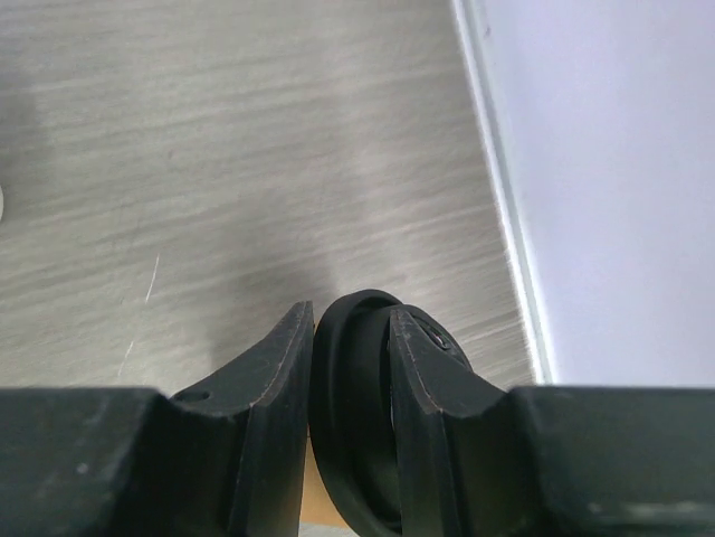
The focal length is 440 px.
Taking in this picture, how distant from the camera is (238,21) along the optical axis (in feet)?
0.876

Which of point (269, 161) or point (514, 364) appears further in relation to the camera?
point (514, 364)

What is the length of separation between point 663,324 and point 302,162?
0.796 ft

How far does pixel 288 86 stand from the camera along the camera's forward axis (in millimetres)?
276

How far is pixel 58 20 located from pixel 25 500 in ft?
0.978

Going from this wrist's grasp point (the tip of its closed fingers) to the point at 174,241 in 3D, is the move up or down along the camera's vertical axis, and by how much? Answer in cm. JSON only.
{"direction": "up", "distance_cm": 3.4}

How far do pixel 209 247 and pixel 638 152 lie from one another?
25.6 centimetres

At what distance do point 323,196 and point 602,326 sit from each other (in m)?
0.213

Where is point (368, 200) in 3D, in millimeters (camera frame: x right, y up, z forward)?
(6, 45, 291)

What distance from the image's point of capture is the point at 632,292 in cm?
27.5

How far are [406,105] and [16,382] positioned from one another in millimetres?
286

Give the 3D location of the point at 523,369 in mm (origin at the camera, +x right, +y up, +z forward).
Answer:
(123, -76, 327)

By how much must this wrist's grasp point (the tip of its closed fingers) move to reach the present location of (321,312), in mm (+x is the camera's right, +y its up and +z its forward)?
(-22, -11, 134)

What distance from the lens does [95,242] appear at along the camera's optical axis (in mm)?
247

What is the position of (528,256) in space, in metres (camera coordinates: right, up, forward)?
(0.126, 0.008, 0.325)

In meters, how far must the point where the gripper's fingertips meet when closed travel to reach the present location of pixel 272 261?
0.137

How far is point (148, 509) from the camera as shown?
0.036 meters

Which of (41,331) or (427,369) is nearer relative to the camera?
(427,369)

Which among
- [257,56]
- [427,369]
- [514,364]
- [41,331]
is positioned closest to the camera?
[427,369]

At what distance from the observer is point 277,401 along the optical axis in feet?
0.239

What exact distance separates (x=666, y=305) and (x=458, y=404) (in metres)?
0.248

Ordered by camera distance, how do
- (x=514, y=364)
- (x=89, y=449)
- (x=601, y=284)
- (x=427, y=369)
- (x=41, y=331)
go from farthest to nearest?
(x=514, y=364) > (x=601, y=284) > (x=41, y=331) > (x=427, y=369) > (x=89, y=449)

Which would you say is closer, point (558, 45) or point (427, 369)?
point (427, 369)

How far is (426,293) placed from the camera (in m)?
0.303

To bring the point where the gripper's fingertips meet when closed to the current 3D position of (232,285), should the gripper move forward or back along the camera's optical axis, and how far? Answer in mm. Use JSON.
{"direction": "forward", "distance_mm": 118}

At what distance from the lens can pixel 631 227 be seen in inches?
10.37

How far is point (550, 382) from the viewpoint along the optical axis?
330 mm
